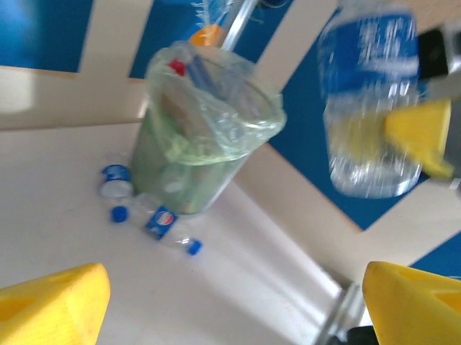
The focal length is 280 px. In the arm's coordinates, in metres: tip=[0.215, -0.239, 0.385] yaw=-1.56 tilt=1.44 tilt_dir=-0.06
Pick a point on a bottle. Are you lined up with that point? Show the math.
Bottle: pixel (369, 64)
Spot straight below the gripper: below the picture
Error right in the picture: about 0.061 m
Error up in the picture: about 0.136 m
Picture right, in the arm's axes = (cos(yaw), sin(yaw)) = (cos(-1.56), sin(-1.56)) = (0.011, -1.000)
Picture up, in the arm's axes = (-sin(yaw), cos(yaw)) = (1.000, 0.011)
Move = error right * picture right + error up * picture up = 0.061 * (0.011, -1.000) + 0.136 * (1.000, 0.011) = (0.137, -0.060) m
Goal = tip + move = (0.215, -0.239) + (0.137, -0.060) = (0.352, -0.299) m
Length of the move = sqrt(0.137^2 + (-0.060)^2) = 0.150 m
Lined up (within 0.02 m)? 0.150 >= 0.02, so no
